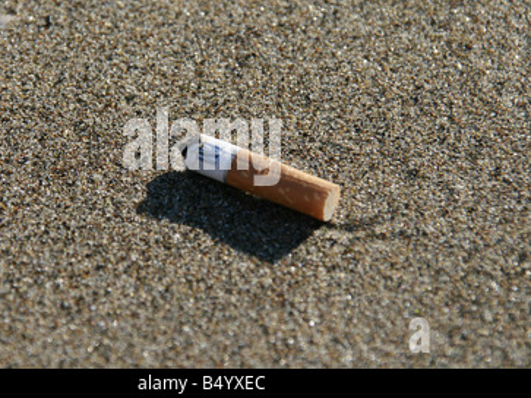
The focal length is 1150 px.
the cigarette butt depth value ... 24.1 cm.
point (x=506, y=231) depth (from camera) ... 24.2 cm.
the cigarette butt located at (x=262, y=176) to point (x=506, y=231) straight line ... 5.3 cm.
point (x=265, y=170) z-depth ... 24.1 cm.
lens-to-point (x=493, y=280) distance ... 23.4 cm.
